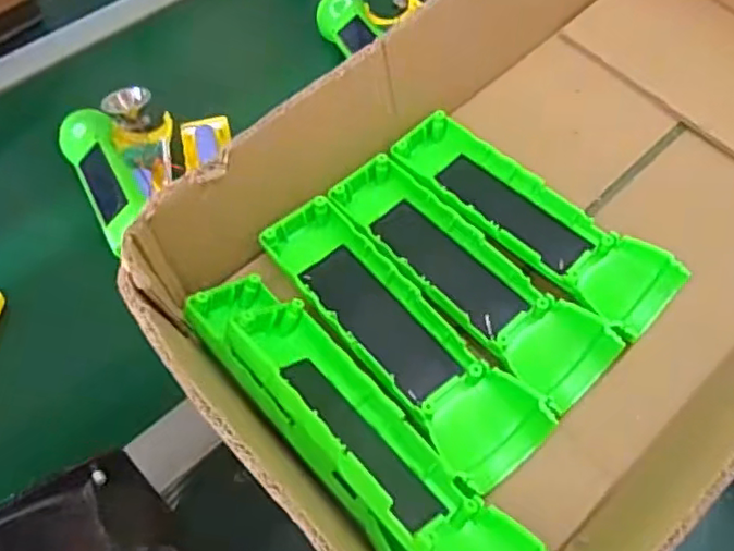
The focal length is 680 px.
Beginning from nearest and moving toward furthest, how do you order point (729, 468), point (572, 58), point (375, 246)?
1. point (729, 468)
2. point (375, 246)
3. point (572, 58)

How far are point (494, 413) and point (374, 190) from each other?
0.144 metres

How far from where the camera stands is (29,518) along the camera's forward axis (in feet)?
0.936

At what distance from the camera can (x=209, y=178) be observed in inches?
12.03

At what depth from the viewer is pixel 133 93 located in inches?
24.51

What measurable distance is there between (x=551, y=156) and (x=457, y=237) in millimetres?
149

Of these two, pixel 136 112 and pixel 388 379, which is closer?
pixel 388 379

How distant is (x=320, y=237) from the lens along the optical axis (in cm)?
35.6

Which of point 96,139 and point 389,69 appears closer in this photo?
point 389,69

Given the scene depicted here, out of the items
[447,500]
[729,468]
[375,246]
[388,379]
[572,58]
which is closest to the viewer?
[729,468]

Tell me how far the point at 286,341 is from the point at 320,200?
76mm

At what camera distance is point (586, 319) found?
1.060ft

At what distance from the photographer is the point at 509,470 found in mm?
297

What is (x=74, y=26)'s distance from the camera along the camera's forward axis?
2.389ft

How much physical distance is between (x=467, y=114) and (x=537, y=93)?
0.048 metres

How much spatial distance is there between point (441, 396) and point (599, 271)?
0.360 feet

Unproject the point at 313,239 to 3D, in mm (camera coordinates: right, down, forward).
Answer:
(-28, -19, 355)

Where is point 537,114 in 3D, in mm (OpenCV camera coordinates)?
(116, -109, 460)

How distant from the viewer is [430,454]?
0.926 ft

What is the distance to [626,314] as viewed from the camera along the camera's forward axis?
343mm

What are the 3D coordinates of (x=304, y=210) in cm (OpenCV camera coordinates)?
(-3.2, -3.3, 34.9)

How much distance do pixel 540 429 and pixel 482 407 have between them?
0.087ft
